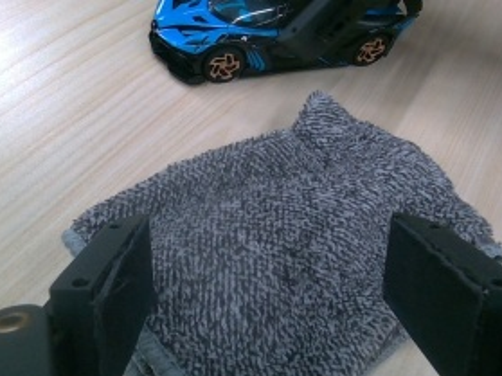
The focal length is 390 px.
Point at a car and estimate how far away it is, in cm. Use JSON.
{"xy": [254, 35], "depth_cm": 20.0}
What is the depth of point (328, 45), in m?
0.215
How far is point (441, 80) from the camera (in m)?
0.238
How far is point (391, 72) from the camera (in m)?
0.235
